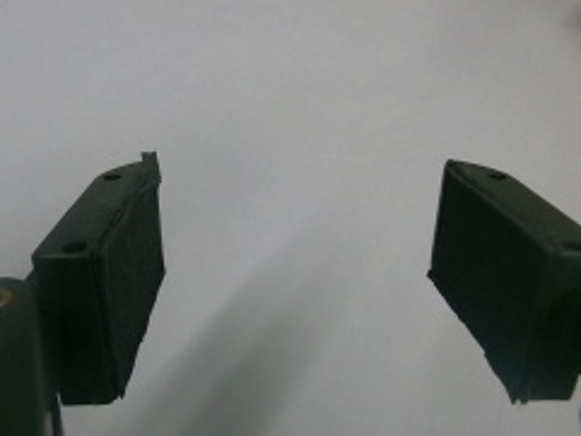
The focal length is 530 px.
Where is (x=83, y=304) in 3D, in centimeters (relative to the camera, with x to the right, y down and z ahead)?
(-3.0, 1.3, 7.4)

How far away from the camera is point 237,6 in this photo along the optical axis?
0.669 feet

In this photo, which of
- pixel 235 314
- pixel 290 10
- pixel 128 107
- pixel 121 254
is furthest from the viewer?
pixel 290 10

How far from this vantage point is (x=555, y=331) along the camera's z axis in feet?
0.258

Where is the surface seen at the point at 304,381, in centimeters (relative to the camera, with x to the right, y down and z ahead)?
(0.3, 4.1, 13.0)

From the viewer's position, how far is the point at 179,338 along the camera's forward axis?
127 mm

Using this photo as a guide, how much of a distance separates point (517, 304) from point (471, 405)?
68mm

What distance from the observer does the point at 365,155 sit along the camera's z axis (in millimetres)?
179

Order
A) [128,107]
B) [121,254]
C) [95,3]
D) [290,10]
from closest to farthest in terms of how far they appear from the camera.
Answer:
1. [121,254]
2. [128,107]
3. [95,3]
4. [290,10]

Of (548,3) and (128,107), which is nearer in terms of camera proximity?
(128,107)

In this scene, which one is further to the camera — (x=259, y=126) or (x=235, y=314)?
(x=259, y=126)

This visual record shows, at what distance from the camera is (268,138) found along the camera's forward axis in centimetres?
17.1

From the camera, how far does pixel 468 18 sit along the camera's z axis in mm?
243

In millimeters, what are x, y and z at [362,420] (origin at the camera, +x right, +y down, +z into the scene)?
(18, 50, 129)

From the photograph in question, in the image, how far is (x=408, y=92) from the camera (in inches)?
7.97

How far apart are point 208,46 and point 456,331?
0.126 m

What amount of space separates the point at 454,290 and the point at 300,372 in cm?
4.8

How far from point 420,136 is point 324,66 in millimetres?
44

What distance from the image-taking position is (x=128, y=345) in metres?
0.086

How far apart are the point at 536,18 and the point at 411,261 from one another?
6.67 inches

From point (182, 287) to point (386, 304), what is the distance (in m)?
0.057

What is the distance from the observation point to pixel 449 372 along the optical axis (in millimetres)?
143

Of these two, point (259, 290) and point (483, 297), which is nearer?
point (483, 297)
